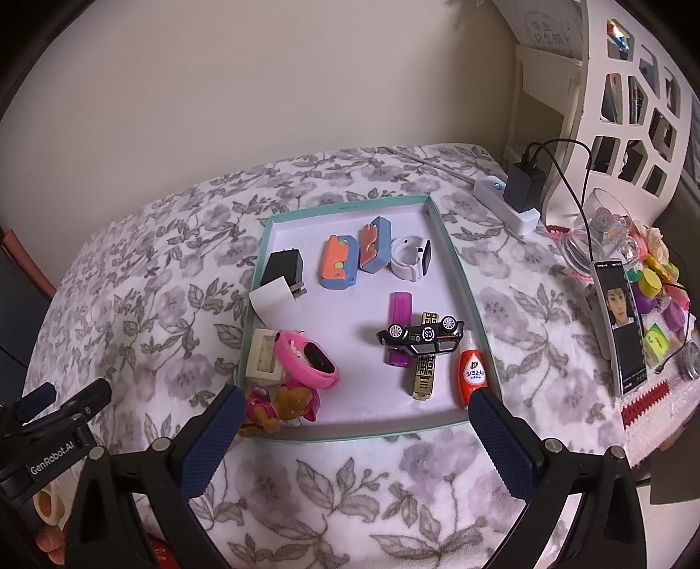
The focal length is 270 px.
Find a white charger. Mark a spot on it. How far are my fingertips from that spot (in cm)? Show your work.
Where the fingertips would meet: at (357, 382), depth ≈ 12.9 cm
White charger: at (274, 303), depth ≈ 26.5 cm
Forward = object depth - fingertip depth = 26.5 - 12.9 = 13.6 cm
Right of the fingertips ≈ -8.2 cm
Down from the fingertips ≈ -4.1 cm
Straight-line distance = √(forward² + right² + down²) = √(13.6² + (-8.2)² + (-4.1)²) = 16.4 cm
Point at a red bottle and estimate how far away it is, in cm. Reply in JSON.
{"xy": [471, 372], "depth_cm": 21.7}
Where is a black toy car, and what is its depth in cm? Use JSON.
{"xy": [422, 336], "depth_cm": 21.0}
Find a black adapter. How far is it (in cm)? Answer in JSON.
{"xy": [523, 184], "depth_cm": 27.9}
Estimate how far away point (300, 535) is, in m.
0.170
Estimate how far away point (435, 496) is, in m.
0.180
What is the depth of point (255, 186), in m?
0.475
